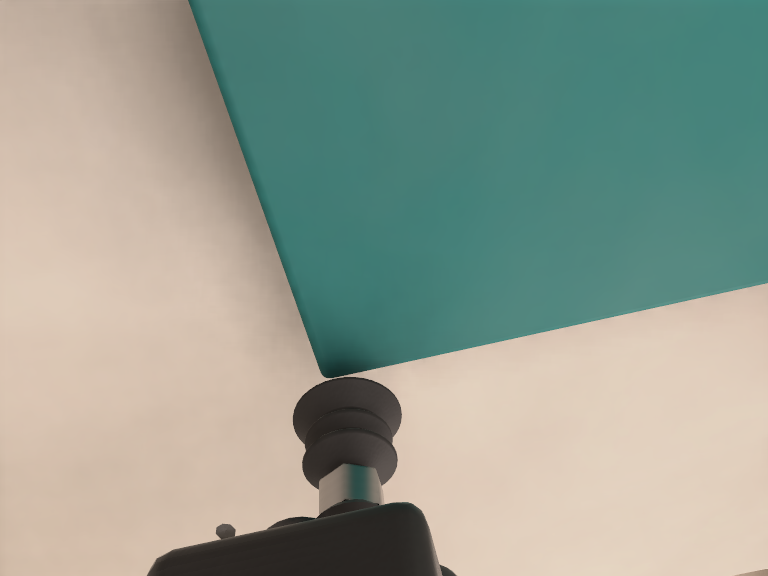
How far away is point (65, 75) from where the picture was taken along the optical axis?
121 millimetres

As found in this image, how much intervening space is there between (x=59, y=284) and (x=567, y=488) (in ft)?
0.590

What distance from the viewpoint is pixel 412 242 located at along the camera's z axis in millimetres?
116

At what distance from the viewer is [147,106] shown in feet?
0.413

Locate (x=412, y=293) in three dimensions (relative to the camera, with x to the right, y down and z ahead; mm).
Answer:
(6, 1, 123)

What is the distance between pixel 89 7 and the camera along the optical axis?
115 millimetres

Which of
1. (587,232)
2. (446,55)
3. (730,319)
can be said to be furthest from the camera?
(730,319)

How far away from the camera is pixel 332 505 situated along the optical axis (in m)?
0.107

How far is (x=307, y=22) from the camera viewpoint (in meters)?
0.093

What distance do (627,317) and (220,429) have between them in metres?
0.129

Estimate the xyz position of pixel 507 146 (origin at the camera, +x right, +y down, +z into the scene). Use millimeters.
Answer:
(23, -26, 107)

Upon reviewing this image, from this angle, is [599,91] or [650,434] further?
[650,434]

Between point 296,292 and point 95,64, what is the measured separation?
0.064 m

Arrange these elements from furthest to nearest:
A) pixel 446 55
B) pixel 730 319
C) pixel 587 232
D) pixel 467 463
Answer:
pixel 467 463 > pixel 730 319 > pixel 587 232 > pixel 446 55

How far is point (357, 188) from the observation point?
10.9 cm

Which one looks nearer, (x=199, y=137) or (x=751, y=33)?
(x=751, y=33)

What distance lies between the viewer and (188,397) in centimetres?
17.2

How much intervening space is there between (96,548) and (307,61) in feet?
0.634

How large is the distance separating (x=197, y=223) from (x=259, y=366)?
4.8 cm

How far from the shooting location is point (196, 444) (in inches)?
7.18

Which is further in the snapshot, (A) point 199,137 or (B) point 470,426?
(B) point 470,426

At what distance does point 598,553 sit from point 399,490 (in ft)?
0.317

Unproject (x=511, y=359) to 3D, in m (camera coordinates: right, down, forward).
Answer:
(0.039, 0.022, 0.175)
